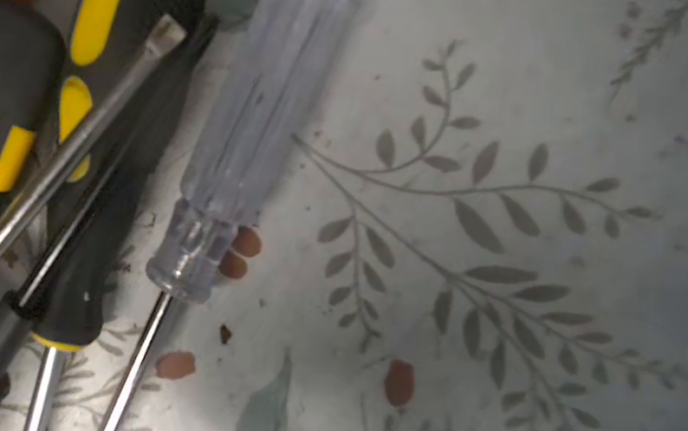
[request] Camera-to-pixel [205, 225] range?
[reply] Approx. 120 millimeters
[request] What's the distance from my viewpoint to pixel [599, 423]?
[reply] Approx. 144 millimeters
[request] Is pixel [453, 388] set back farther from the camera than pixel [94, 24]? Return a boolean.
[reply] True
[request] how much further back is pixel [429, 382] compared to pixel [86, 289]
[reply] Approx. 25 millimeters
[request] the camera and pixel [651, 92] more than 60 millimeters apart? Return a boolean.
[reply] True
